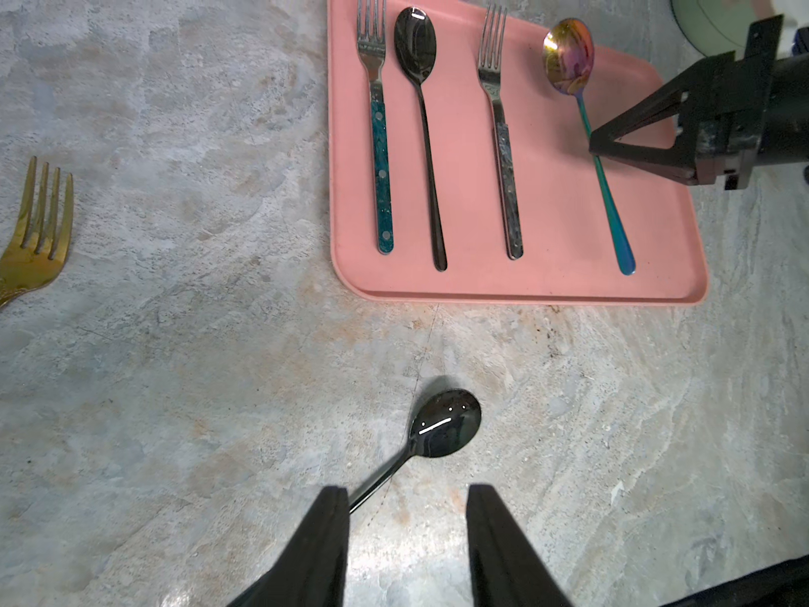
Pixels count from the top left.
fingertips to the loose black spoon near x=445, y=426 along approach axis: 11 centimetres
fingertip move to the teal-handled fork near x=379, y=158: 2 centimetres to the left, 7 centimetres up, 22 centimetres forward
the grey-handled fork near x=503, y=158 lateral side relative to the gripper: Right
fingertip line-up move for the gold fork near x=35, y=246: 21 centimetres to the left, 3 centimetres up
required lateral move for the slim black spoon near x=422, y=105: Right
left-right and up-down from the tool axis to the iridescent spoon near x=569, y=55: 15 centimetres to the right, 14 centimetres up
the pink tray near x=559, y=287 sideways correction: 13 centimetres to the right
